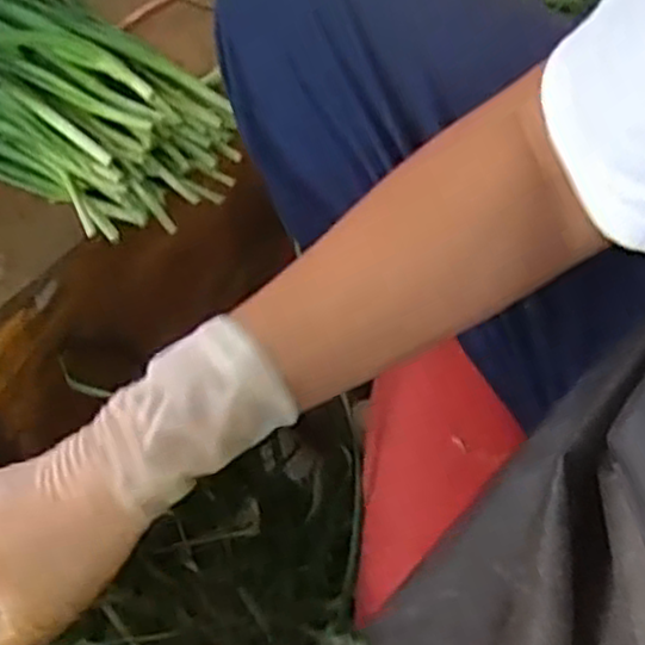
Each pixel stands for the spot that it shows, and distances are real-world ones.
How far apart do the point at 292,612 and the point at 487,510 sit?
0.248 meters

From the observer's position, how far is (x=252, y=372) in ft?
1.129

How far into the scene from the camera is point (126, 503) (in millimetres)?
330

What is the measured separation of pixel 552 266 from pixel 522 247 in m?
0.024

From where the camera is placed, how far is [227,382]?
0.343m

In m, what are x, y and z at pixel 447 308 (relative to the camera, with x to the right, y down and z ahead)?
(0.056, -0.004, 0.394)

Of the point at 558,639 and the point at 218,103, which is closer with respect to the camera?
the point at 558,639

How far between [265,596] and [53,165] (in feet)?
1.130

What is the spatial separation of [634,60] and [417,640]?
0.266 meters

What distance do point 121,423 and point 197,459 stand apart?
0.034 m

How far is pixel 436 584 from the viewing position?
413 mm

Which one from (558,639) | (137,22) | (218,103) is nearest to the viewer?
(558,639)

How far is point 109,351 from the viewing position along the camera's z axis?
0.724 metres

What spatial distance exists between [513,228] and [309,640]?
1.112 feet

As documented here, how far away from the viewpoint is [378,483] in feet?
1.895

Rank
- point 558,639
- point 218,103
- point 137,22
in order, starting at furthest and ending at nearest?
point 137,22 → point 218,103 → point 558,639

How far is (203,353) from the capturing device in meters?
0.356

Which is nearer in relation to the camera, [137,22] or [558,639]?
[558,639]

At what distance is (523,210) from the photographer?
1.239 ft

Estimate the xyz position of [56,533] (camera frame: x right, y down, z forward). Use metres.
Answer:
(-0.105, 0.083, 0.322)

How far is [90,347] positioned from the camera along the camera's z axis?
2.289 ft

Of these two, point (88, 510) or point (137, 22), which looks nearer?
point (88, 510)

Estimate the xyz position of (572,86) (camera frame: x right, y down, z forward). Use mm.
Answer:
(89, -82, 331)
